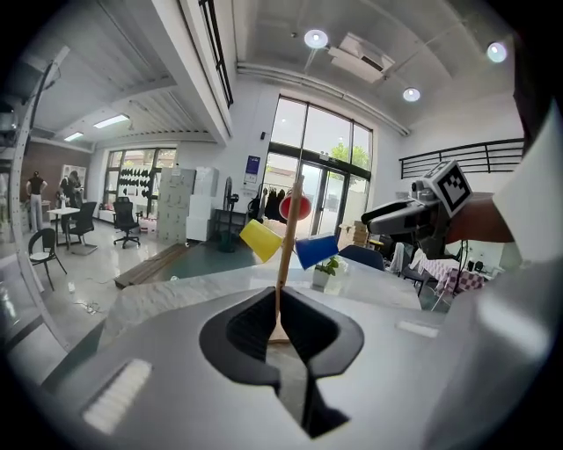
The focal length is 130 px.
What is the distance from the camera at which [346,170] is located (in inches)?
154.31

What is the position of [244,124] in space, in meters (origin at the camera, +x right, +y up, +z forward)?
(-0.895, 2.625, 3.012)

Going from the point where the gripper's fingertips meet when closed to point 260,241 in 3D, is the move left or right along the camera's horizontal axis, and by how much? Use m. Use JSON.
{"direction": "left", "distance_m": 0.041}

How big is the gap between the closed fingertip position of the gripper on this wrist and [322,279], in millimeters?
447

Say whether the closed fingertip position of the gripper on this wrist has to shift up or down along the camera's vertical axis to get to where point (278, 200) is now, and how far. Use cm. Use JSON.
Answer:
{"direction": "up", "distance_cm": 58.6}

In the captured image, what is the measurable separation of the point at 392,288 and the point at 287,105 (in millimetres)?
4893

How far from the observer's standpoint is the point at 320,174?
3.868 metres

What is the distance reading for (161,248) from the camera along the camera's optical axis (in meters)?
2.224

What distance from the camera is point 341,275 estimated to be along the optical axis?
24.44 inches

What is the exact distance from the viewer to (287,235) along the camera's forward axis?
0.276 meters

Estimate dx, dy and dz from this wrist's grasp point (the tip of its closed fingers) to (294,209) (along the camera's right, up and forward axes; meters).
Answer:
(0.025, 0.079, 0.156)

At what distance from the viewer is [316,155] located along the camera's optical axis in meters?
3.689

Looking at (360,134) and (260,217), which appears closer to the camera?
(260,217)

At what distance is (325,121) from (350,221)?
3464 mm

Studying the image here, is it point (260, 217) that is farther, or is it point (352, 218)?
point (352, 218)

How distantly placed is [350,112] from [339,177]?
242.7cm

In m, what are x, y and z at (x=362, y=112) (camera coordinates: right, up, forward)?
(3.049, 3.936, 3.447)

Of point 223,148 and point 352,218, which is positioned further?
point 352,218

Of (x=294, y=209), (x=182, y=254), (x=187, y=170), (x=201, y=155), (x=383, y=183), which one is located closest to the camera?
(x=294, y=209)

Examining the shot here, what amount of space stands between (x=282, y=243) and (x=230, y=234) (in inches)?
100.88

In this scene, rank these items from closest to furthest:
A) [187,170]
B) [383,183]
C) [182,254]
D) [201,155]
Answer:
[182,254] < [187,170] < [201,155] < [383,183]

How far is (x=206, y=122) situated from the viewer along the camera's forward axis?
1.942m

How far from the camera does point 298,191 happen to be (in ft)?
0.859

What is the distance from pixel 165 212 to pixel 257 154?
2671mm

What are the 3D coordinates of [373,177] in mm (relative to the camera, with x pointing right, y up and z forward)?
(3362, 1568, 3945)

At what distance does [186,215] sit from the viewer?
2675mm

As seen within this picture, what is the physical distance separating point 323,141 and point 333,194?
1726 mm
